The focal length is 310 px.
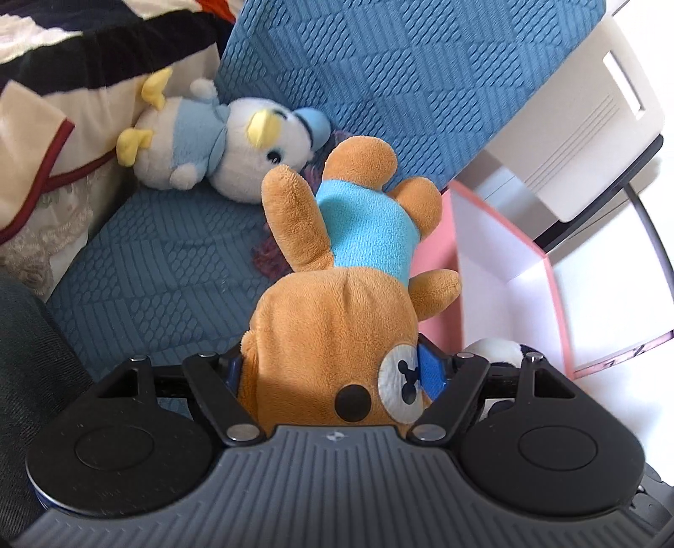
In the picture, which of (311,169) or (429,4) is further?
(311,169)

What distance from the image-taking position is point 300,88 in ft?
1.215

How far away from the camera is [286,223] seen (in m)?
0.142

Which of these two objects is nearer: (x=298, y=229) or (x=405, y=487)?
(x=405, y=487)

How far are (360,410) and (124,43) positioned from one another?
37.9 centimetres

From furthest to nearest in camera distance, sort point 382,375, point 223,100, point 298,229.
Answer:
1. point 223,100
2. point 298,229
3. point 382,375

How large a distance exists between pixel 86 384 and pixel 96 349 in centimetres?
3.7

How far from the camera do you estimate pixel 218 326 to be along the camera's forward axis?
11.88 inches

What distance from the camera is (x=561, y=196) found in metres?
0.476

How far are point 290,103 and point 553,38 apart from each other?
1.173 feet

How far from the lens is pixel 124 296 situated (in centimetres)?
26.2

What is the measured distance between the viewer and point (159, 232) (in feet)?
1.031

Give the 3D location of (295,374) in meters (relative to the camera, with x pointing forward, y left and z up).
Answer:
(0.105, 0.015, -0.036)

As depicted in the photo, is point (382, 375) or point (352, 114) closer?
point (382, 375)

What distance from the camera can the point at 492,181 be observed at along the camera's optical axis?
3.589 ft

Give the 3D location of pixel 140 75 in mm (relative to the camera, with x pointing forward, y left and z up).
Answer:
(238, 209, 204)

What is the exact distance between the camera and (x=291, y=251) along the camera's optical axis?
0.484 feet

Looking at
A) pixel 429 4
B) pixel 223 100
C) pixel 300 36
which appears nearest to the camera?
pixel 429 4

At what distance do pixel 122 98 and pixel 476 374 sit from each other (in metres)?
0.360

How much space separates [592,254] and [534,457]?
750 millimetres

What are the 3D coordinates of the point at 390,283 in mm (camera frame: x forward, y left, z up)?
(141, -23, -7)

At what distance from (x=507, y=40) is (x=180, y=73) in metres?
0.389

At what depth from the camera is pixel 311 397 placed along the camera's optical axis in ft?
0.331
